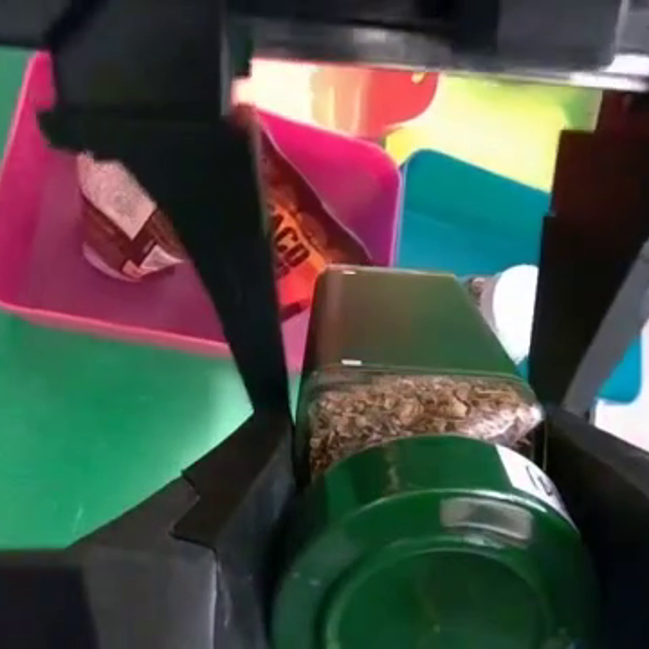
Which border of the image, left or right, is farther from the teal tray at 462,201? Left
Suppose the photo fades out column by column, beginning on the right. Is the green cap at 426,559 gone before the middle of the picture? Yes
